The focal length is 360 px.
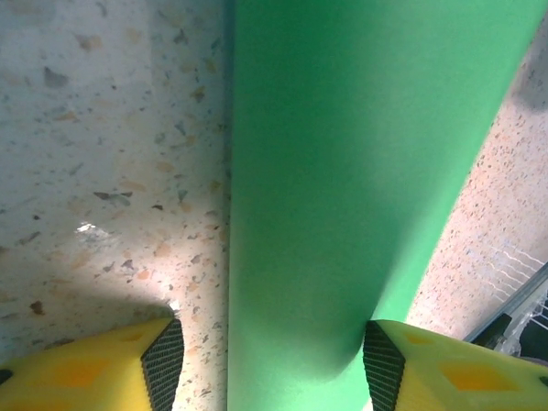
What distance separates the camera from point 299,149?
6.4 centimetres

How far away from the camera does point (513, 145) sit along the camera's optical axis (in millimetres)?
185

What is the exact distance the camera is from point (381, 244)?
0.08m

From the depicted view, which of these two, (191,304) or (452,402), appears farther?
(191,304)

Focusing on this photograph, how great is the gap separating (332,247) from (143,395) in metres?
0.05

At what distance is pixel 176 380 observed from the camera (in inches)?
3.75

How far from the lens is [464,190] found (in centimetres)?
17.1

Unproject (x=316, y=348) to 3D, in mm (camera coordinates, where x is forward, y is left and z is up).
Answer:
(96, -11, -38)

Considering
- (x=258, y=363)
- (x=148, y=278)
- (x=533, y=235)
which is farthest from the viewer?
(x=533, y=235)

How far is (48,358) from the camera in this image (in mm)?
67

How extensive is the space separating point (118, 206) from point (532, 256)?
43.5 centimetres

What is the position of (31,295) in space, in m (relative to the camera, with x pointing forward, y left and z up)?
(0.065, 0.045, -0.017)

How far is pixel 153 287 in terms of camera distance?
8.2cm

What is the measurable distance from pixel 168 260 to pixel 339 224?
3.9 cm

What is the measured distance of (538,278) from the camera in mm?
477

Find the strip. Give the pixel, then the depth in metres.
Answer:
(359, 167), 0.066 metres

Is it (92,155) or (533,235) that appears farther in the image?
(533,235)

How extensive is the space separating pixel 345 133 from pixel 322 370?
0.235ft
